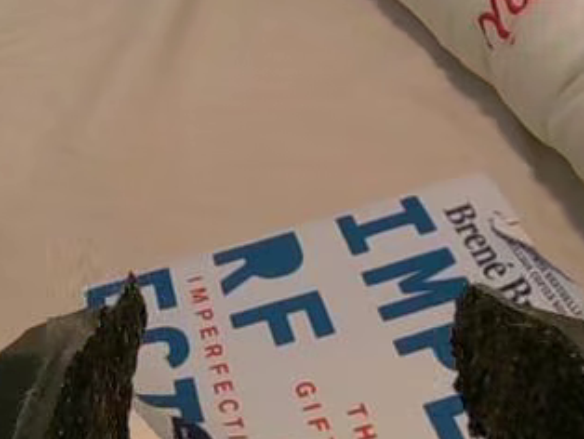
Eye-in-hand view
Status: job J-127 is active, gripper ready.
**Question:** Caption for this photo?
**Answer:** Gripper reaching for a book

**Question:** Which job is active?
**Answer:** The active job is J-127.

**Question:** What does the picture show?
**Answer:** A white book with large blue letters and smaller red ones lies on a pale surface between two dark, rough gripper fingers, with part of a cream object with red writing at the top right.

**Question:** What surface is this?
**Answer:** A pale beige surface, perhaps a sheet

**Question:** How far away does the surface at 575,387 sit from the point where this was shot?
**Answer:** 3.1 in

